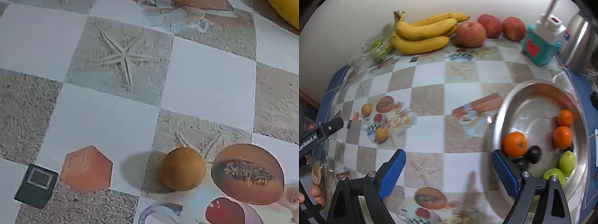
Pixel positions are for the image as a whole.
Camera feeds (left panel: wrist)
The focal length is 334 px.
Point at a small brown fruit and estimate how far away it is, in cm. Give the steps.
Pixel: (181, 168)
Edges: (165, 186), (198, 152)
Size in the image = sqrt((198 - 165)**2 + (186 - 152)**2) = 47 px
Actual size ~ 2.7 cm
Distance from the camera = focal length * actual size / size in the image = 334 * 2.7 / 47 = 19.2 cm
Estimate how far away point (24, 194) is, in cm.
19.4
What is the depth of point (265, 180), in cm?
19.8
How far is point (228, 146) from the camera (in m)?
0.206
